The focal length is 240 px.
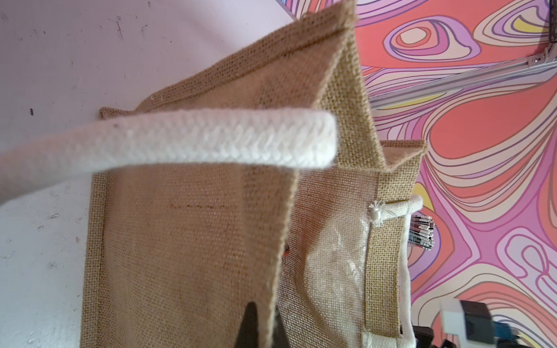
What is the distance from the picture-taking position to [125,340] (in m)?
0.170

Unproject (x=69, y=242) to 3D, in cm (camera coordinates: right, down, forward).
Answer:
(-18.6, 5.7, 19.2)

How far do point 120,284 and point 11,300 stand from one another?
0.264 ft

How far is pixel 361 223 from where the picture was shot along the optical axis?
0.249 meters

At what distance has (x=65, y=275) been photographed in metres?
0.188

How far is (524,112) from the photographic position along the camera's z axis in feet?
2.334

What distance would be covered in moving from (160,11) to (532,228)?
938 millimetres

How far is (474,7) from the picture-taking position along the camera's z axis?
58.3 centimetres

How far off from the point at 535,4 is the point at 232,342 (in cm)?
85.1

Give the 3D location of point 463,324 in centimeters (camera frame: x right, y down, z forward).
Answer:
(21.0, 16.3, 28.7)

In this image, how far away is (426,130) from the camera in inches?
33.26

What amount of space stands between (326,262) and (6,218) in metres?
0.279

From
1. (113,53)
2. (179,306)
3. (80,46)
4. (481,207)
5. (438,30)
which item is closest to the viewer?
(179,306)

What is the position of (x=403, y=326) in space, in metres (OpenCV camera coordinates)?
(0.116, 0.134, 0.228)

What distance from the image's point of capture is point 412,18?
0.609 meters

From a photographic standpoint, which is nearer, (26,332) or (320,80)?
(320,80)

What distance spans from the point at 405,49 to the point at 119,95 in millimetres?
739

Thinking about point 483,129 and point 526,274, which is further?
point 483,129

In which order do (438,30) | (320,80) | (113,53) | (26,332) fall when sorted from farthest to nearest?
(438,30), (113,53), (26,332), (320,80)

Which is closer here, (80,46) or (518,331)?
(80,46)

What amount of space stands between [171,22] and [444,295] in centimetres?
94.3

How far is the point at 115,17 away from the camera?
23.8 cm

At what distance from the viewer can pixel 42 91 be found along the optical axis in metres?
0.186
